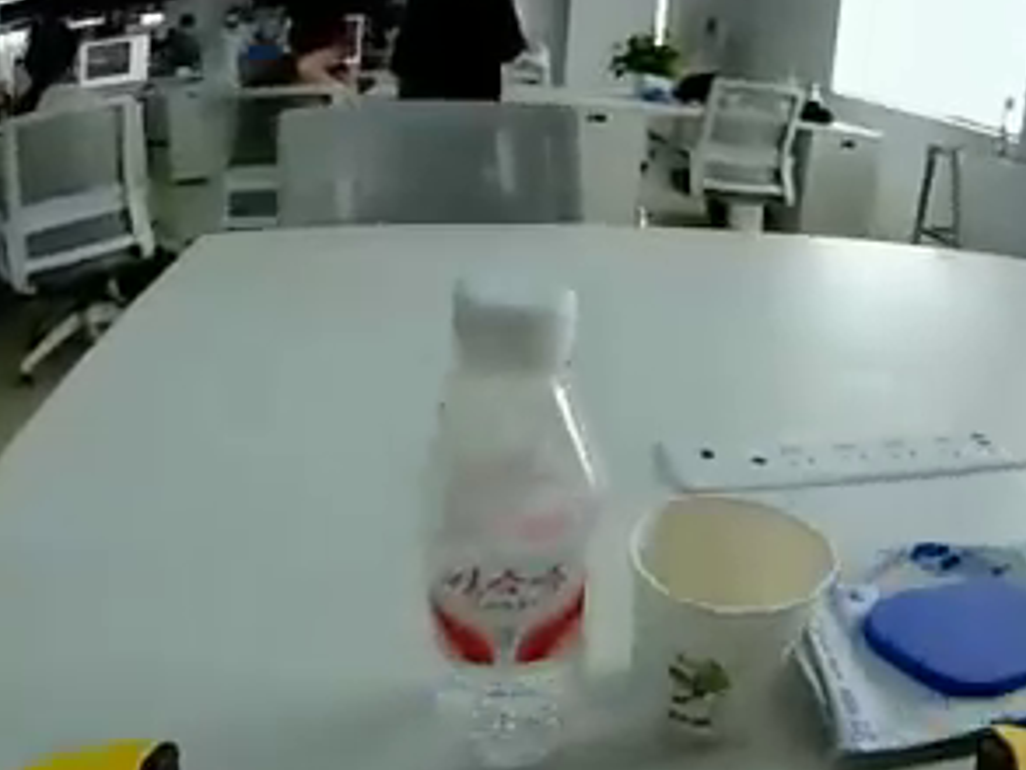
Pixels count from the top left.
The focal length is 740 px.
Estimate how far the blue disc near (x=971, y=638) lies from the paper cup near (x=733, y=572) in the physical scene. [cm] It's about 13.4cm.
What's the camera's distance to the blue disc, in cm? Its depth is about 30.3cm.
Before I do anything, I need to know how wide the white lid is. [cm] Approximately 2.2cm.
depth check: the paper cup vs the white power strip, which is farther My answer is the white power strip.
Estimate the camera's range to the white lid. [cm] 17.8cm, roughly.
